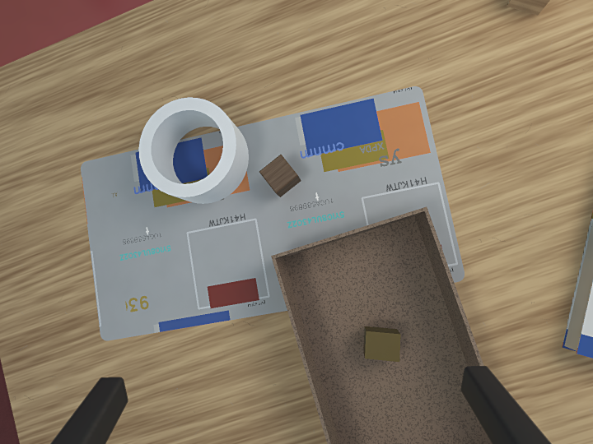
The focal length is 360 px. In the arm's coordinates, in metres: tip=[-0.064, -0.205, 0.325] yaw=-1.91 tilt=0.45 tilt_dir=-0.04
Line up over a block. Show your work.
Block: at (381, 344)
Where the gripper would land: (330, 289)
Error right in the picture ≈ 0.047 m
Error up in the picture ≈ -0.049 m
Picture right, in the arm's axes = (cos(yaw), sin(yaw)) = (cos(-1.91), sin(-1.91)) = (-0.333, -0.943)
Picture up, in the arm's axes = (-sin(yaw), cos(yaw)) = (0.943, -0.333)
Move = error right × picture right + error up × picture up = 0.047 × (-0.333, -0.943) + (-0.049) × (0.943, -0.333) = (-0.062, -0.028) m
Goal = tip + move = (-0.064, -0.205) + (-0.062, -0.028) = (-0.126, -0.233) m
Length of the move = √((-0.062)² + (-0.028)²) = 0.068 m
Lined up before the move (within 0.02 m)? 0.068 ≥ 0.02, so no
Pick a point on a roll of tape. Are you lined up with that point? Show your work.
Roll of tape: at (170, 135)
Where the gripper would land: (330, 289)
Error right in the picture ≈ -0.168 m
Error up in the picture ≈ 0.172 m
Picture right, in the arm's axes = (cos(yaw), sin(yaw)) = (cos(-1.91), sin(-1.91)) = (-0.333, -0.943)
Picture up, in the arm's axes = (-sin(yaw), cos(yaw)) = (0.943, -0.333)
Move = error right × picture right + error up × picture up = -0.168 × (-0.333, -0.943) + 0.172 × (0.943, -0.333) = (0.218, 0.101) m
Goal = tip + move = (-0.064, -0.205) + (0.218, 0.101) = (0.154, -0.104) m
Length of the move = √(0.218² + 0.101²) = 0.240 m
Lined up (within 0.02 m)? 0.240 ≥ 0.02, so no
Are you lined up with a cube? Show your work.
Cube: at (280, 176)
Where the gripper would land: (330, 289)
Error right in the picture ≈ -0.046 m
Error up in the picture ≈ 0.117 m
Picture right, in the arm's axes = (cos(yaw), sin(yaw)) = (cos(-1.91), sin(-1.91)) = (-0.333, -0.943)
Picture up, in the arm's axes = (-sin(yaw), cos(yaw)) = (0.943, -0.333)
Move = error right × picture right + error up × picture up = -0.046 × (-0.333, -0.943) + 0.117 × (0.943, -0.333) = (0.126, 0.004) m
Goal = tip + move = (-0.064, -0.205) + (0.126, 0.004) = (0.062, -0.201) m
Length of the move = √(0.126² + 0.004²) = 0.126 m
Lined up (within 0.02 m)? 0.126 ≥ 0.02, so no
